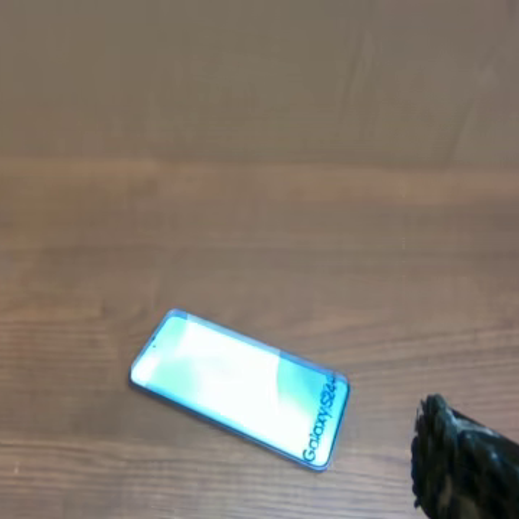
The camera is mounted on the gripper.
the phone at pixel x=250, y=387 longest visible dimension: 16 centimetres
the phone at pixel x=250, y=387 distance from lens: 35 centimetres
